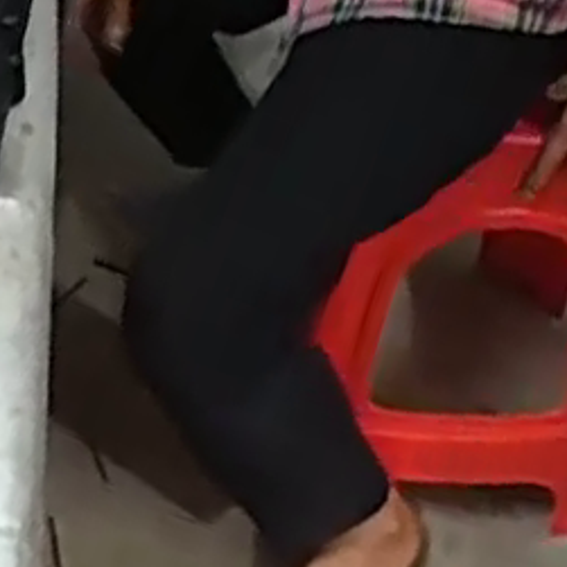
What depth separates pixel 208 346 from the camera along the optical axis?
5.545 feet

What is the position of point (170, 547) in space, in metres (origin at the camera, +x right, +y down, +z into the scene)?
(-0.115, 0.267, 1.380)

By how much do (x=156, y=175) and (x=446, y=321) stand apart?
42.4cm

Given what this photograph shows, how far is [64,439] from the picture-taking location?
1.381 metres

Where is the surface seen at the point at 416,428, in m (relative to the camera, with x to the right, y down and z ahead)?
(0.131, 0.141, 1.332)

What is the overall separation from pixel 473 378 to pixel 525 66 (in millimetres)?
782

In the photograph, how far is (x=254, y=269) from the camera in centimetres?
168.1

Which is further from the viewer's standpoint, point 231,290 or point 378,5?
point 231,290

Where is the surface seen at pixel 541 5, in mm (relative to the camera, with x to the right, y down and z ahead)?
(198, -213, 1022)

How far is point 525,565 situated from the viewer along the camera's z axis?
143.3 centimetres

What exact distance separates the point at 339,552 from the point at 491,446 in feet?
0.676

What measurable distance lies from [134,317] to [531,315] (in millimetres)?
511

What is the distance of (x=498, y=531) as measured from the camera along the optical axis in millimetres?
1425

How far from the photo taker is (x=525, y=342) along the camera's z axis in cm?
177.8

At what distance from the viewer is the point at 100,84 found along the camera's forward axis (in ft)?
4.928

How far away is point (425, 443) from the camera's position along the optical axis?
4.420ft

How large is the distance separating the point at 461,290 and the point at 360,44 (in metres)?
0.672

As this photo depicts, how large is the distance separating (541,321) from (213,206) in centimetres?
46.5

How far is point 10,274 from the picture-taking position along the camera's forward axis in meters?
0.741
